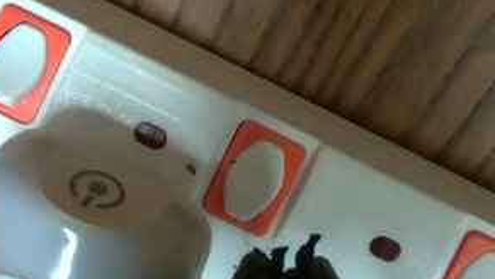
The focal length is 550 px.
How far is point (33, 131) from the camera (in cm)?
10.2
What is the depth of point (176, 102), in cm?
11.3
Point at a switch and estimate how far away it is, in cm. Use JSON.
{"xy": [264, 159], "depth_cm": 11.5}
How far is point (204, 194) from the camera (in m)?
0.115
